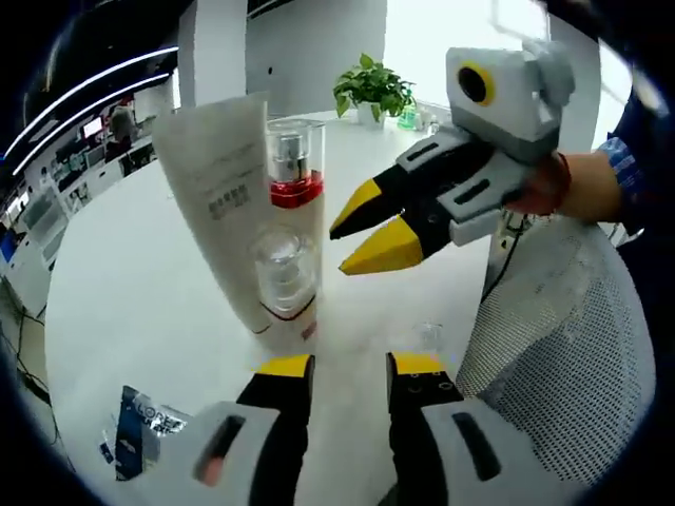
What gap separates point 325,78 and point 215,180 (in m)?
3.022

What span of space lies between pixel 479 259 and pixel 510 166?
0.741ft

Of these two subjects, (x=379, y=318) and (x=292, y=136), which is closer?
(x=292, y=136)

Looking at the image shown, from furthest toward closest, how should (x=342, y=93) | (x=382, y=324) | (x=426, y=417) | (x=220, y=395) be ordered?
(x=342, y=93)
(x=382, y=324)
(x=220, y=395)
(x=426, y=417)

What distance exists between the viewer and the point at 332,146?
0.644m

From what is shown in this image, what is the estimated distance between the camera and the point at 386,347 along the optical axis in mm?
189

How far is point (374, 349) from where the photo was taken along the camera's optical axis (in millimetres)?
188

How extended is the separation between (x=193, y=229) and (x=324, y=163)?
1.559 feet

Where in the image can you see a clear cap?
[292, 174]

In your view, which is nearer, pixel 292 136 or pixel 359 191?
pixel 292 136

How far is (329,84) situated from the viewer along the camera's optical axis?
2.208 metres

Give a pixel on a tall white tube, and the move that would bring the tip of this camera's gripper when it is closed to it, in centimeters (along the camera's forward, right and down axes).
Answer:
[216,200], offset (-3.8, -5.3, -7.4)

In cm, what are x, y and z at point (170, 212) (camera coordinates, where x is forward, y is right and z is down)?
(34.3, -34.2, -8.2)

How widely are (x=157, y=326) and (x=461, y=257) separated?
1.312 ft

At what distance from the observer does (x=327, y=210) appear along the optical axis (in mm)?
353

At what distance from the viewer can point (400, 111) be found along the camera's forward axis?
947mm

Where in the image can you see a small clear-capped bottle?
[283, 269]

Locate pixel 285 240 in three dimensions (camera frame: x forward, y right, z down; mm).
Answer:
(106, -27, -6)

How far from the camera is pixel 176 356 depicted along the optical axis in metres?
0.155

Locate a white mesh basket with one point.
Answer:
(559,348)

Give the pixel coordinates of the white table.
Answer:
(137,316)

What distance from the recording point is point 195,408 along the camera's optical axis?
0.122 meters

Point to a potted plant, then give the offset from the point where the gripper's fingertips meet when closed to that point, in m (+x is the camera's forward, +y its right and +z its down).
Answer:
(369, 90), offset (0.665, 0.129, -0.777)
